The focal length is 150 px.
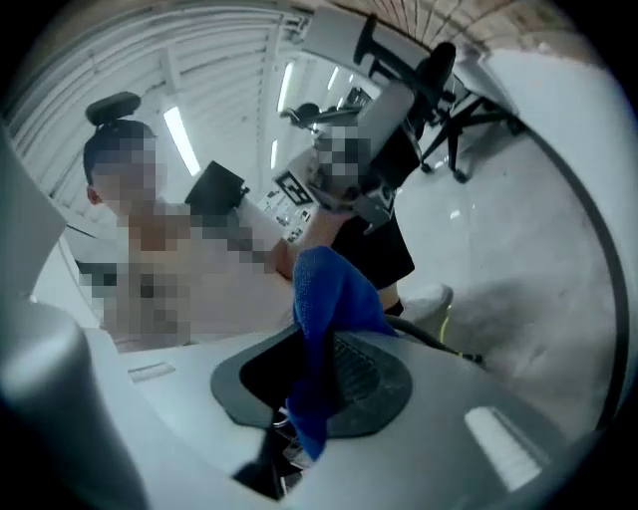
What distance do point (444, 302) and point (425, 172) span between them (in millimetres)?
886

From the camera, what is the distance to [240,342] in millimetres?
68

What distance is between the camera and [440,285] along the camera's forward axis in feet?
1.466

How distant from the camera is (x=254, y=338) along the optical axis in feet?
0.242

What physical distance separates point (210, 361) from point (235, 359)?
1.1cm

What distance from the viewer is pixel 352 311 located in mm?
104

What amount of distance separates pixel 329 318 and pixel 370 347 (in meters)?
0.036

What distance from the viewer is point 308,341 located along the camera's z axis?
0.304ft

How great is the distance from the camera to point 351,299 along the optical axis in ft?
0.343

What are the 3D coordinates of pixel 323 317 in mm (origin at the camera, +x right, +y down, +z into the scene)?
(4, 44, 96)

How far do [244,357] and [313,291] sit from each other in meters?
0.056

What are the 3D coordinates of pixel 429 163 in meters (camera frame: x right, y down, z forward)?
(0.781, -0.610, 0.822)

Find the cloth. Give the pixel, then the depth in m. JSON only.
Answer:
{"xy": [329, 290], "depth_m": 0.100}

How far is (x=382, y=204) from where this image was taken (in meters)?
0.180

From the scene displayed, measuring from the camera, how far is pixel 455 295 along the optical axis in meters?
0.391
